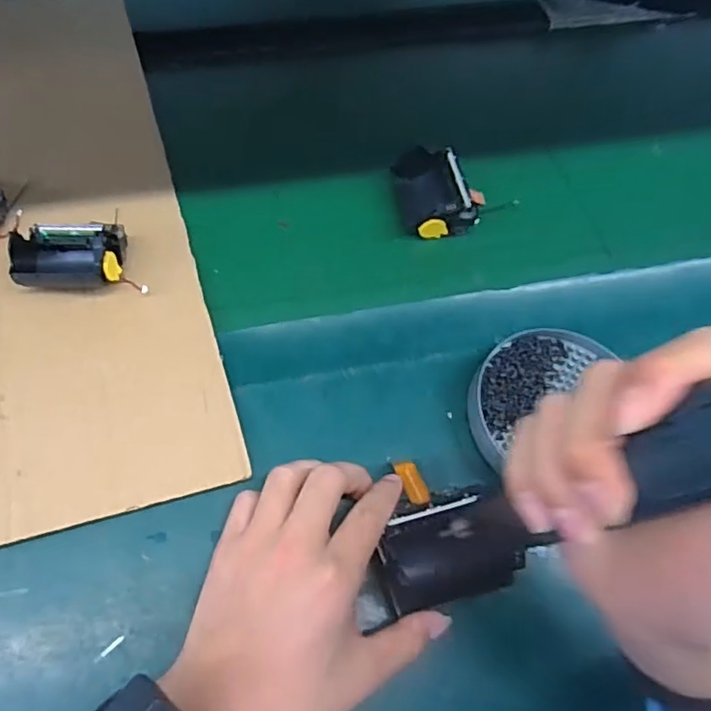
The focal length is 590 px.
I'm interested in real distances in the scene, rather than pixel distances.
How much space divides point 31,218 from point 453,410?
340 millimetres

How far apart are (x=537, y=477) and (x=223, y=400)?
8.18 inches

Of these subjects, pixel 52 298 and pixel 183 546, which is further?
pixel 52 298

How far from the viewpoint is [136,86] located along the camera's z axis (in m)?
0.50

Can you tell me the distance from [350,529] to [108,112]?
0.41 metres

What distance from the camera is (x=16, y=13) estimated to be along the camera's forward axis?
1.634 ft

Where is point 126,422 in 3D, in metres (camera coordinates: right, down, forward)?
(-0.149, 0.043, 0.365)

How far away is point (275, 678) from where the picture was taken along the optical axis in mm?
280

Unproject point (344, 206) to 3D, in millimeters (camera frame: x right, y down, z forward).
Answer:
(-13, -127, 500)

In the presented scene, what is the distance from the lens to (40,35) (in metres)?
0.50

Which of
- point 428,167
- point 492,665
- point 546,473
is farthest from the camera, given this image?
point 428,167

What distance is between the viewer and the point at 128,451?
1.164ft

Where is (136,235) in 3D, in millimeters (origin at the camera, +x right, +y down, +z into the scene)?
(-170, -92, 428)

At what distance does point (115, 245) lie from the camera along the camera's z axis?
388mm

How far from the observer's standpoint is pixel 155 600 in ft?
1.09

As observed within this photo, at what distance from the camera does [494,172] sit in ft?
1.73

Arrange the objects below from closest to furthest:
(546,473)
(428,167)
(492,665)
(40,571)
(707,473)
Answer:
(707,473) → (546,473) → (40,571) → (492,665) → (428,167)

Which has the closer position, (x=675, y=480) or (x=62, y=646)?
(x=675, y=480)

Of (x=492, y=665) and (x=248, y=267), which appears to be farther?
(x=248, y=267)

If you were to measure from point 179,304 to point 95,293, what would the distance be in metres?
0.06

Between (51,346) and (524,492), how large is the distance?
304mm

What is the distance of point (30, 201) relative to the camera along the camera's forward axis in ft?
1.38

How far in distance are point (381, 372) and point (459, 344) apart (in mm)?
60
